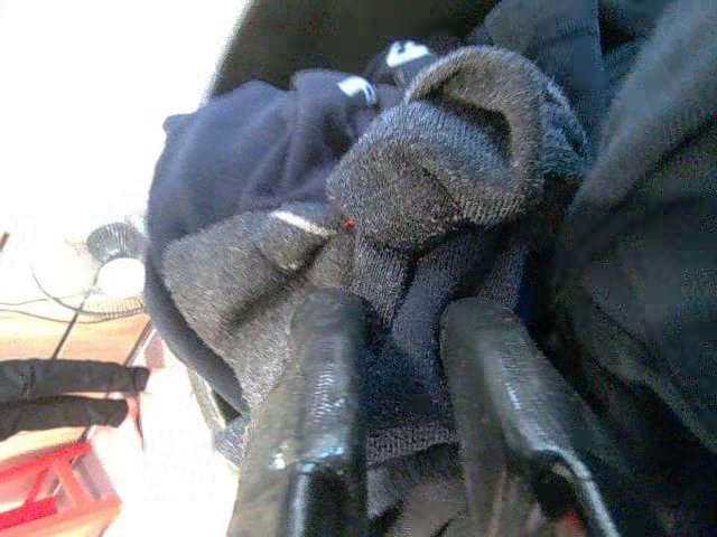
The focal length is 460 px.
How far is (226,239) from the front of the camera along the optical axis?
13.0 cm

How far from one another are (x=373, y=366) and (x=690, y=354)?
63mm

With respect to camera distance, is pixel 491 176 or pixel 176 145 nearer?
pixel 491 176

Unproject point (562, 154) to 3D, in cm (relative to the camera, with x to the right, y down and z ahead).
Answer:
(4.4, -2.5, 10.0)

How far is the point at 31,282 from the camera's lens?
3.251 feet

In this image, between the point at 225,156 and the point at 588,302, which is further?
the point at 225,156

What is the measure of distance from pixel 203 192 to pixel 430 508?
124 mm

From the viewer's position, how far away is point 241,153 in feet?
0.543

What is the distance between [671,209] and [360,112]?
0.112 m

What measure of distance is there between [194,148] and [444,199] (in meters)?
0.109

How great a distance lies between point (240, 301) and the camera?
0.415 ft

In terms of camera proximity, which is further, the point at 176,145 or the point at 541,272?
the point at 176,145

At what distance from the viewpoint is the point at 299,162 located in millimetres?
156

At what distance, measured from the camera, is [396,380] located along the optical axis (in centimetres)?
10.0

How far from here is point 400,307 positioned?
0.353 feet

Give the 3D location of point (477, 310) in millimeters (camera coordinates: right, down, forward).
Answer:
(24, 9, 95)

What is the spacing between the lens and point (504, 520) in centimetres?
6.1

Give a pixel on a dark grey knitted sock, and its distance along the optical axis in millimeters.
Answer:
[447,168], 94 millimeters
